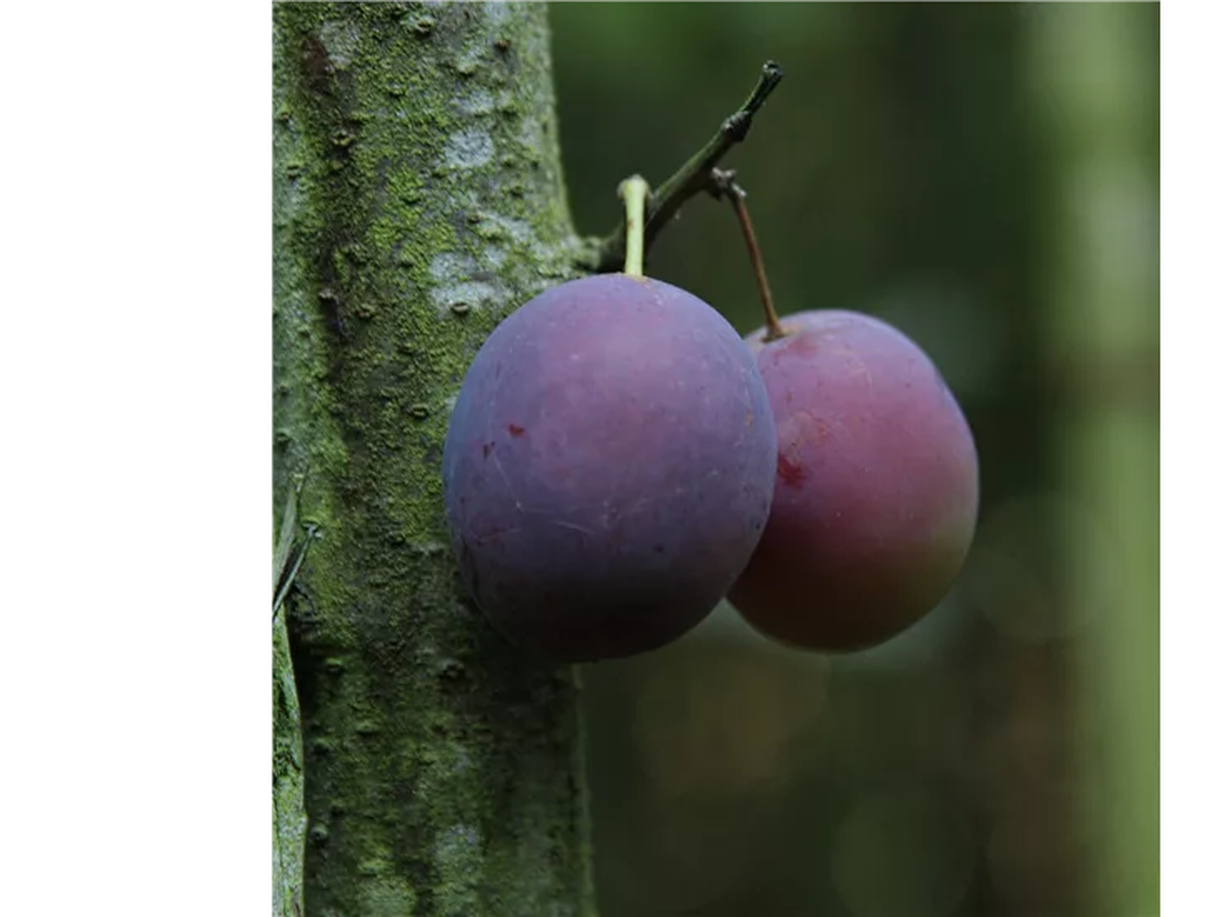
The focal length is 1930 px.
Query: Need the closer of the spot at pixel [689, 459] and the reddish plum at [857, 487] to the camera.
Result: the spot at pixel [689, 459]
Query: I want to know how far the green stem at [749, 242] is from the camera. Report lengths in mm.
Result: around 243 millimetres
Query: What's the depth to the spot at pixel [554, 571] in mm?
Result: around 207 millimetres
Query: The small branch at [687, 177] closer than 400 millimetres to the lens?
Result: yes
